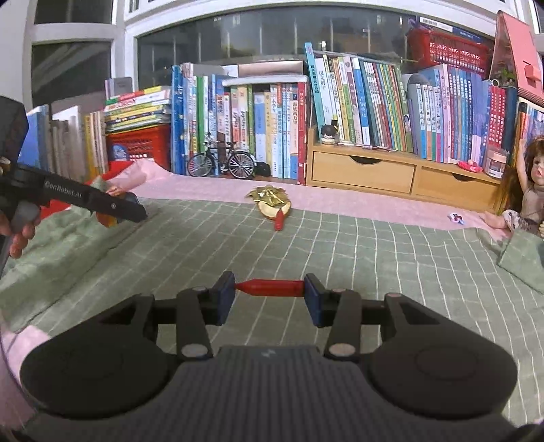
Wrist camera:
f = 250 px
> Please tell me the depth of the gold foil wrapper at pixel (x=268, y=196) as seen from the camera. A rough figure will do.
roughly 18 inches
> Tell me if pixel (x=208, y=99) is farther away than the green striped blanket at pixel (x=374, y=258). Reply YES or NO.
YES
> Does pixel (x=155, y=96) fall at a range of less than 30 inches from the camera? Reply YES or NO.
YES
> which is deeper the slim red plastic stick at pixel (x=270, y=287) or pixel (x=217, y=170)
pixel (x=217, y=170)
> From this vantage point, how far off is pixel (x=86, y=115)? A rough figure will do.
roughly 20 inches
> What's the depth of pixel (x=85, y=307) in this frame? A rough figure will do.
roughly 8 inches
